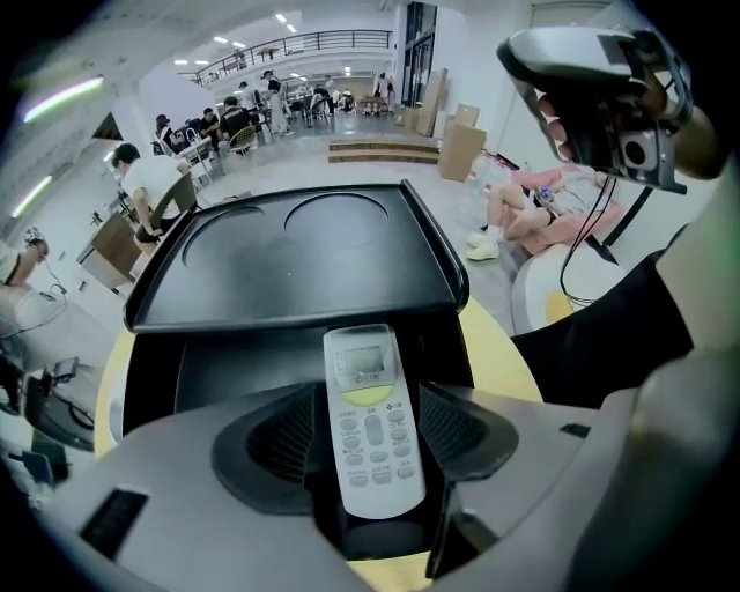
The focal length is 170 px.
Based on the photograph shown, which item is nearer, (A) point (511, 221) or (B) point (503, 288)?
(A) point (511, 221)

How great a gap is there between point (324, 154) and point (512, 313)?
3418 millimetres

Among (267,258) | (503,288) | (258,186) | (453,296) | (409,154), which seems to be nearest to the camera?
(453,296)

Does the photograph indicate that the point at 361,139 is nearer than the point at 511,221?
No

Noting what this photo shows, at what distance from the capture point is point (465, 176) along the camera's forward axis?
2.020 metres

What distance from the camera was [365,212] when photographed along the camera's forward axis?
135mm

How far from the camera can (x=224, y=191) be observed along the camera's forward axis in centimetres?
191.8

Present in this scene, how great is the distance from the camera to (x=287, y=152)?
2367mm

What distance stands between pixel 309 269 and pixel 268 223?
5.9 cm

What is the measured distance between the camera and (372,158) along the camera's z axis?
2.248m

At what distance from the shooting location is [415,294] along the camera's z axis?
9.6cm

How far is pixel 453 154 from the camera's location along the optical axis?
1.807 meters

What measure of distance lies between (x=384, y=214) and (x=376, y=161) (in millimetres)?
2976

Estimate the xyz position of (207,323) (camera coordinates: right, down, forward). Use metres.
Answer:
(-0.093, 0.014, 0.080)

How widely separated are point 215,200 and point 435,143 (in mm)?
3710

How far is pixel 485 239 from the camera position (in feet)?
3.987

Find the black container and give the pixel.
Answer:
[232, 374]

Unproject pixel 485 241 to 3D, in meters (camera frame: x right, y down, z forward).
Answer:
(0.943, -0.471, 1.214)
